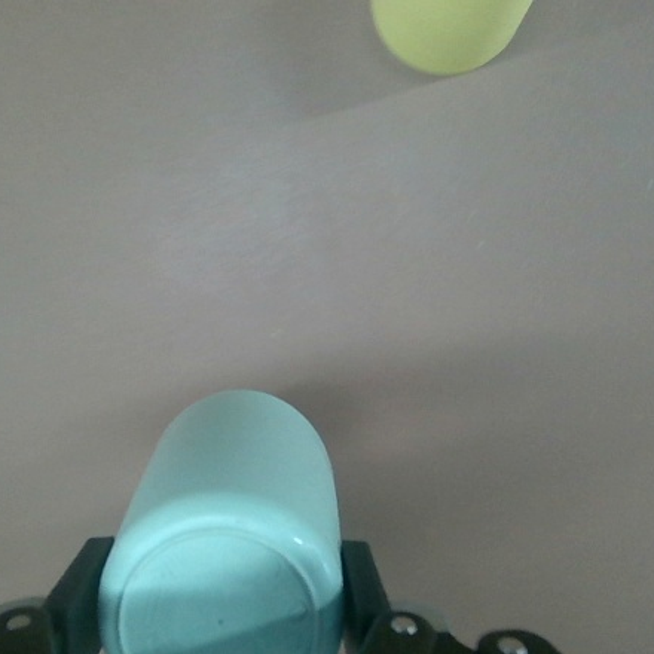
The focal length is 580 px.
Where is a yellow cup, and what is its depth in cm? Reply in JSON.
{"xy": [452, 27], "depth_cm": 24.8}
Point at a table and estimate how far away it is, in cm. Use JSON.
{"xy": [222, 268], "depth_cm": 29.9}
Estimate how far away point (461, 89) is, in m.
0.285
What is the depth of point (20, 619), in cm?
11.4
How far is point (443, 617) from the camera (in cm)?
29.5
